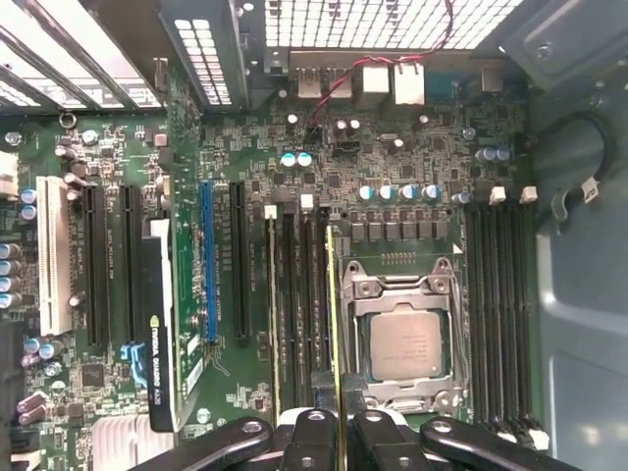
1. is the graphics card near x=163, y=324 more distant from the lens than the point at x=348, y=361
No
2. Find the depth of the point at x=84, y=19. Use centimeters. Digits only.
13.6
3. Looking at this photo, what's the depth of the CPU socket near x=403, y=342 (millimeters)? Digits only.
232
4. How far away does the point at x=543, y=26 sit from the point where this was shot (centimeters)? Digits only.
17.1
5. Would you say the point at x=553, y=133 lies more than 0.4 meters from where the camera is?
No
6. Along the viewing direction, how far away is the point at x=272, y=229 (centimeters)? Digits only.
20.4
